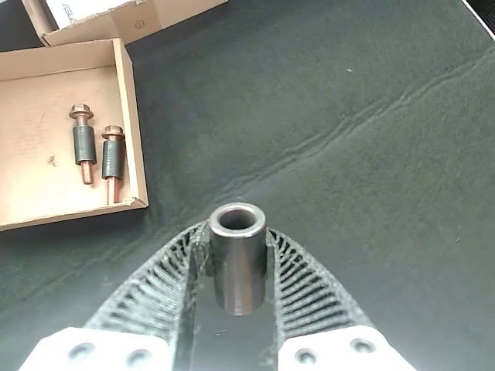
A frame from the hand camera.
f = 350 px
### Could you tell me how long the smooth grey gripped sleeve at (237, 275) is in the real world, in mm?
Roughly 42 millimetres.

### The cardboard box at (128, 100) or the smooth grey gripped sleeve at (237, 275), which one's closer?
The smooth grey gripped sleeve.

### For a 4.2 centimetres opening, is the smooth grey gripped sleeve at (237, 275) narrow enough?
Yes.

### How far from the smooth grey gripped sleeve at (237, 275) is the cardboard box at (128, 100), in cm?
Roughly 23.7 centimetres.

